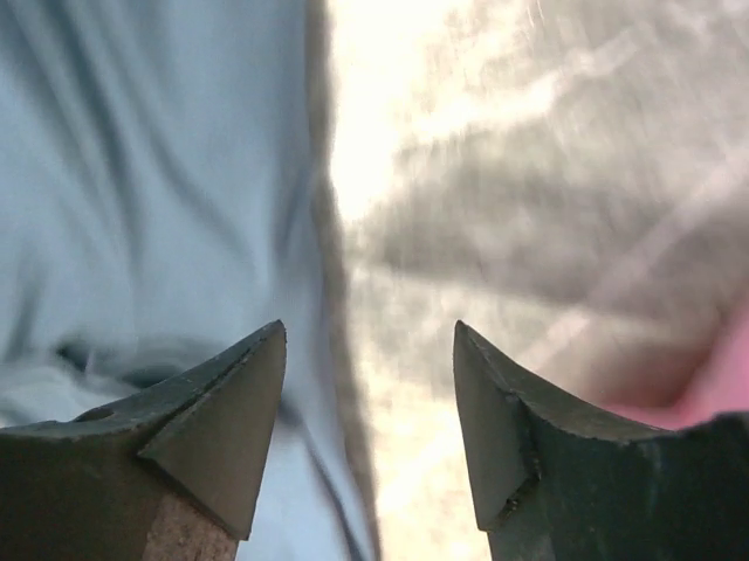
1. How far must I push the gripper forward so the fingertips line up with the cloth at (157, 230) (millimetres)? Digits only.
61
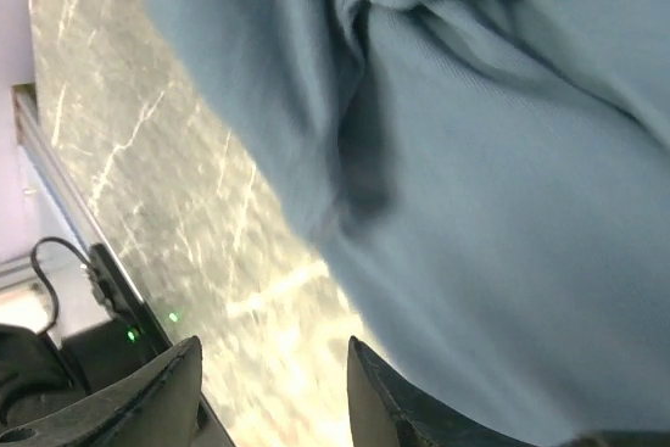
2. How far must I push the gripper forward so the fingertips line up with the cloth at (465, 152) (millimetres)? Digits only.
39
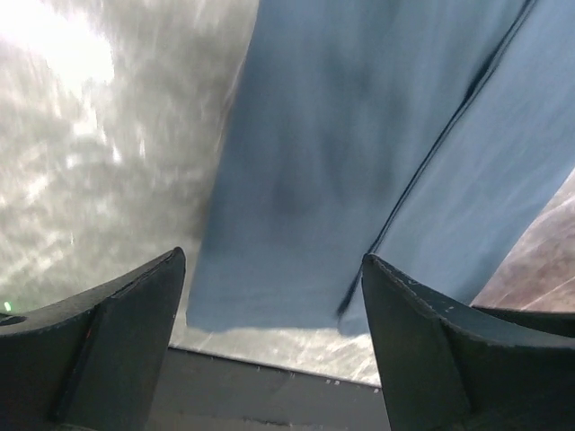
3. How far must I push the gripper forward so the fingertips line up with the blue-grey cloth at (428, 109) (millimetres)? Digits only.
82
